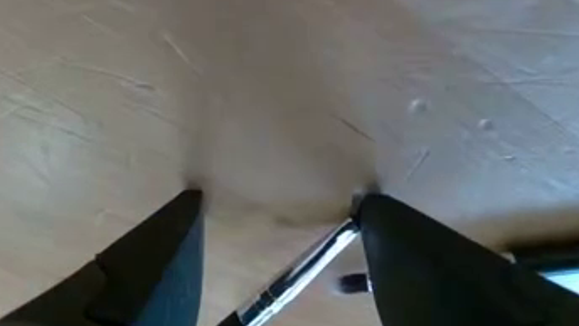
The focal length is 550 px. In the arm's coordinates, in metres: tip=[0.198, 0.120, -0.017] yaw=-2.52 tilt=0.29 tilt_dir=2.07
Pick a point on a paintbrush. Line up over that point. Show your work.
Paintbrush: at (276, 291)
Spot straight below the gripper: (292, 214)
Gap right in the picture ≈ -0.003 m
Gap up in the picture ≈ -0.023 m
Picture right, in the arm's axes = (cos(yaw), sin(yaw)) = (cos(-2.52), sin(-2.52)) = (-0.813, -0.582)
Picture up, in the arm's axes = (-sin(yaw), cos(yaw)) = (0.582, -0.813)
Move = gap right * picture right + gap up * picture up = -0.003 * (-0.813, -0.582) + (-0.023) * (0.582, -0.813) = (-0.011, 0.020) m
New position = tip + move = (0.198, 0.120) + (-0.011, 0.020) = (0.187, 0.140) m
Distance to move = sqrt((-0.011)^2 + 0.020^2) = 0.023 m
Already lined up (within 0.02 m)? 0.023 >= 0.02, so no
